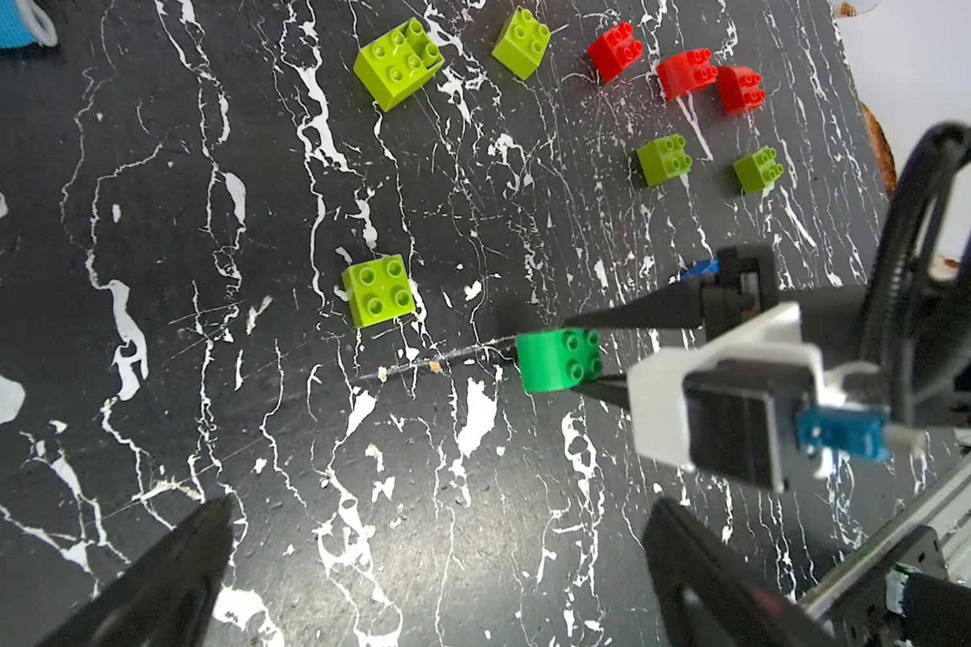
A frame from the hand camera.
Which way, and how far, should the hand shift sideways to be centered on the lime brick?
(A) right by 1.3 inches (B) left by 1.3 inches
B
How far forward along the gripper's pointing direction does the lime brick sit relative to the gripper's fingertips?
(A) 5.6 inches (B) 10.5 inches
A
